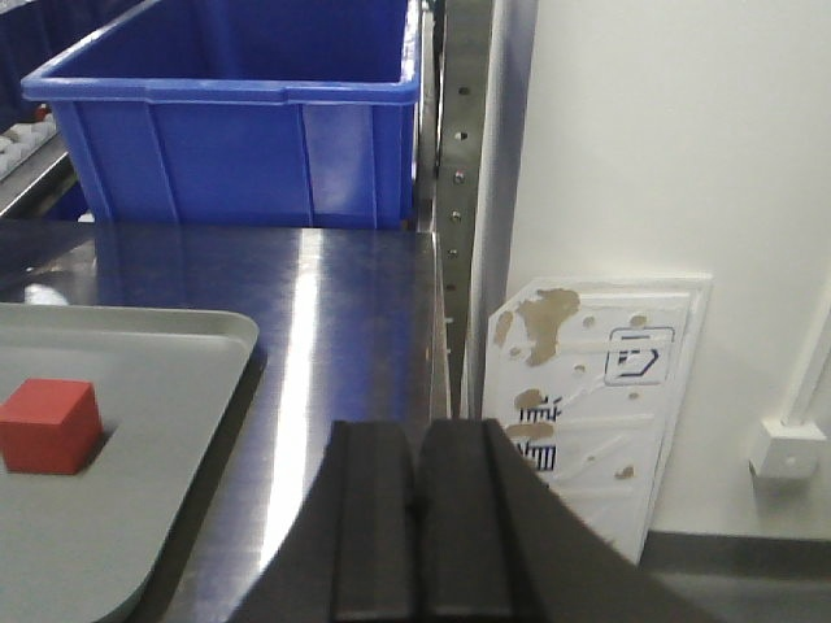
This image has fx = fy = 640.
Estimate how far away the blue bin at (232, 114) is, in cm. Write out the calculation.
Physical size ≈ 31.9 cm
Opposite edges: (55, 114), (413, 114)
Size in the image = 413 − 55 = 358 px
Depth = focal length × physical size / size in the image = 640 × 31.9 / 358 = 57.0 cm
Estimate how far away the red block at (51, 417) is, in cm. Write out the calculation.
Physical size ≈ 4.7 cm
Opposite edges: (51, 379), (51, 473)
Size in the image = 473 − 379 = 94 px
Depth = focal length × physical size / size in the image = 640 × 4.7 / 94 = 32.0 cm
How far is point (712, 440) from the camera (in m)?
0.996
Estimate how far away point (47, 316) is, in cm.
44.8
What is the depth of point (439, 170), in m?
0.730
